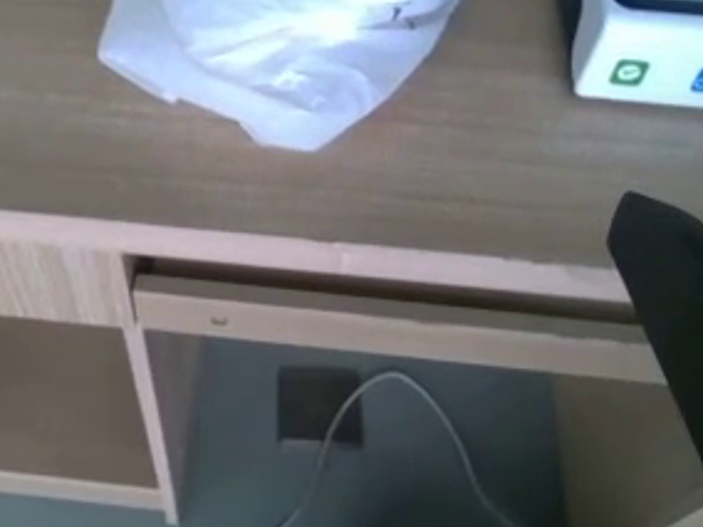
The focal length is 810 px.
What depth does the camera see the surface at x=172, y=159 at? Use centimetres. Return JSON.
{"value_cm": 43.2}
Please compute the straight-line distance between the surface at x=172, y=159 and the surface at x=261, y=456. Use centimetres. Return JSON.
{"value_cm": 69.7}
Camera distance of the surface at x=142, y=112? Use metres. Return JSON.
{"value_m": 0.447}
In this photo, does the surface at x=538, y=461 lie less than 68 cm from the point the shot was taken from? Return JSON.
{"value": false}
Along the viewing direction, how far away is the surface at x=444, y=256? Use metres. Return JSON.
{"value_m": 0.426}
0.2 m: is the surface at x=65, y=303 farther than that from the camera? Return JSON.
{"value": true}
